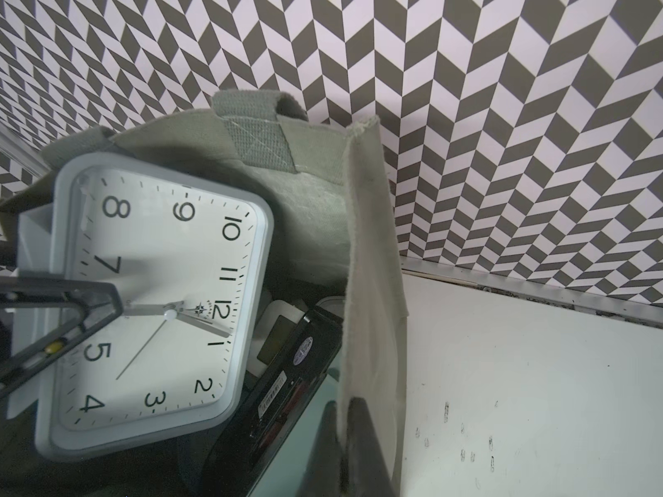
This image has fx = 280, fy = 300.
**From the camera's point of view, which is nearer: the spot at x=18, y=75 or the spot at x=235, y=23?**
the spot at x=235, y=23

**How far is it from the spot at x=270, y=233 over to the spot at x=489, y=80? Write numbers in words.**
twenty centimetres

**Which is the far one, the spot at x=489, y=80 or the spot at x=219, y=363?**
the spot at x=489, y=80

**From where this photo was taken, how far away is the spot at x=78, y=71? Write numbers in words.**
thirty-four centimetres

